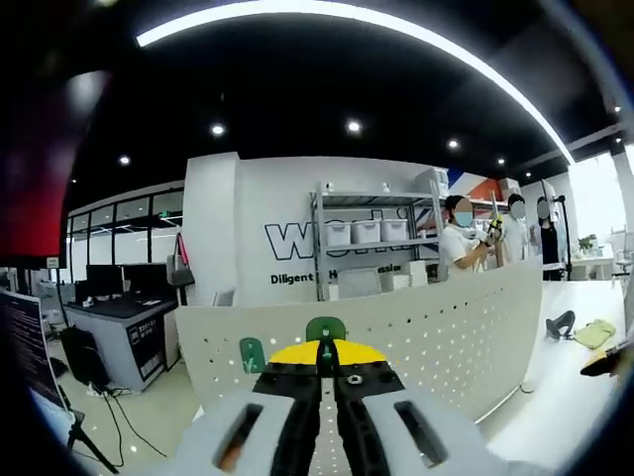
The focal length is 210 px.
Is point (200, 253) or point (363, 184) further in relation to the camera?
point (363, 184)

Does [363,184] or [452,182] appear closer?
[363,184]

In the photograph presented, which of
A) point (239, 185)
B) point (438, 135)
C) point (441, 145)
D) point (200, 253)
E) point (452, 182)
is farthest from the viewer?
point (452, 182)

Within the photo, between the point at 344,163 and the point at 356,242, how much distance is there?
4.304 ft

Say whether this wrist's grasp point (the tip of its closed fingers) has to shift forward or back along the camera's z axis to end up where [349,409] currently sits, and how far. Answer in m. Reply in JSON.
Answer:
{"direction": "back", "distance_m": 0.076}

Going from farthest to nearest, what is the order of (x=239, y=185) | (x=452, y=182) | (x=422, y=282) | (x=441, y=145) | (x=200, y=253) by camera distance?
(x=452, y=182), (x=441, y=145), (x=239, y=185), (x=422, y=282), (x=200, y=253)

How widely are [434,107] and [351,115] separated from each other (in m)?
1.208

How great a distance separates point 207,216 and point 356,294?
1.912 meters

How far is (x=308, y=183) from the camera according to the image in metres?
2.745

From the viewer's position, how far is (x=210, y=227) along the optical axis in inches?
86.95

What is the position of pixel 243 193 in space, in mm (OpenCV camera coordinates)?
(-1054, -647, 2587)

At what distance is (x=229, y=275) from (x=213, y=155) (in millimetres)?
1548

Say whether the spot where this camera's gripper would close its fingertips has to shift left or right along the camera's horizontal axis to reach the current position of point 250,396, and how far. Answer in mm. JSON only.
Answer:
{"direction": "left", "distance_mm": 21}

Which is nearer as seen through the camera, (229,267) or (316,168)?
(229,267)

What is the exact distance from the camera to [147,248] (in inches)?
103.37

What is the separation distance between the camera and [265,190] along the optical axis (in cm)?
264.1

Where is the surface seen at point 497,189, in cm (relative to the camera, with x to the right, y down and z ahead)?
(397.3, -119.8, 339.7)

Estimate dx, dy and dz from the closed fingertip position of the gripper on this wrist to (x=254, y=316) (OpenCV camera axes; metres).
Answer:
(-0.067, 0.024, 0.070)

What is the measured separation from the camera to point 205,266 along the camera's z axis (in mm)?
2154

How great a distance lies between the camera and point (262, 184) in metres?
2.641

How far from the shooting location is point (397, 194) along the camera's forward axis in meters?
2.324

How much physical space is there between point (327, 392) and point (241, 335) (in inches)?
4.67

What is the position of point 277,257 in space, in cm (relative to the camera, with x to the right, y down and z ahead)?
(-56.3, 18.3, 258.8)

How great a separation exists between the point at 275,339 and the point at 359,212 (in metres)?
2.725

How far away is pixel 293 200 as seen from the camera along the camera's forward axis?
2688mm

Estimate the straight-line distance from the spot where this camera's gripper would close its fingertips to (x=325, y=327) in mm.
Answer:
6

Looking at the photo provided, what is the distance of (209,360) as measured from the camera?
0.182 meters
